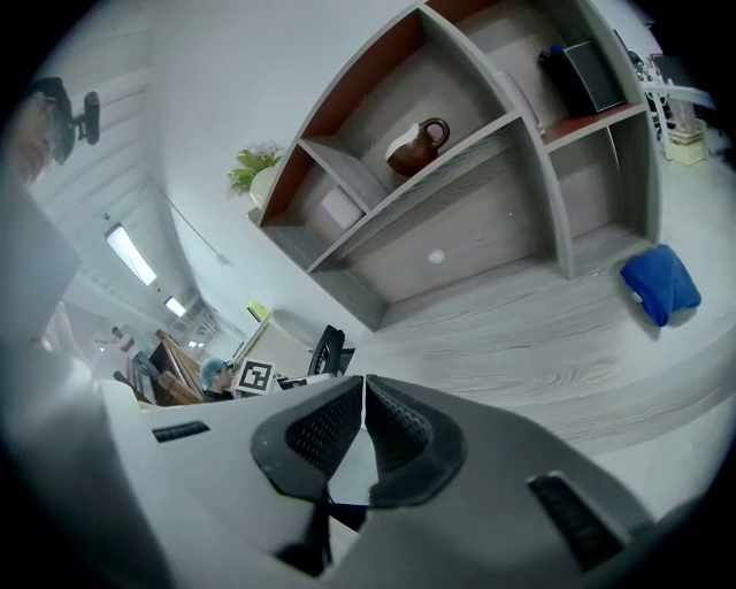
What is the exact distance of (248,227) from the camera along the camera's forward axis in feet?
2.536

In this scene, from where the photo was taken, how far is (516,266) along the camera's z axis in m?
0.383

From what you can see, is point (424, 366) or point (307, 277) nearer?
point (424, 366)

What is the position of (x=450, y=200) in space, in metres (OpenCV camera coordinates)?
(0.196, -0.223, 0.369)

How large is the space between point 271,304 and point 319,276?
42.50 inches

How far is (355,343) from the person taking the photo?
4.205ft

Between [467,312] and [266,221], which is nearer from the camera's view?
[467,312]

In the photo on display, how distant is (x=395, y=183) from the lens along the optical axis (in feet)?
1.265

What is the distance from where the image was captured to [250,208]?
67.3 cm

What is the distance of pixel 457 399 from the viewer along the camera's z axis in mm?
74

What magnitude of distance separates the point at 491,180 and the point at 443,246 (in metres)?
0.213

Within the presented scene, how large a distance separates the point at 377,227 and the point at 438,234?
0.172m

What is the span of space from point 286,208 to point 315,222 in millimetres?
109

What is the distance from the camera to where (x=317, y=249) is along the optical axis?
1.935ft

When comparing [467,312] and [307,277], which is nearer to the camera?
[467,312]

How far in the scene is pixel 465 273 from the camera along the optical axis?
1.609 ft

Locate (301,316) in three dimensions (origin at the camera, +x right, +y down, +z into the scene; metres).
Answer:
(-0.527, 0.187, 1.310)
